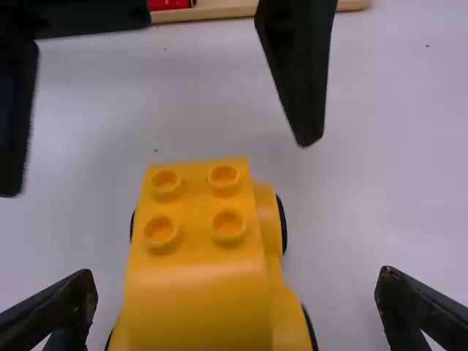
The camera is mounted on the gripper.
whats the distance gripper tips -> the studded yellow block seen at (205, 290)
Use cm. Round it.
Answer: About 3 centimetres.
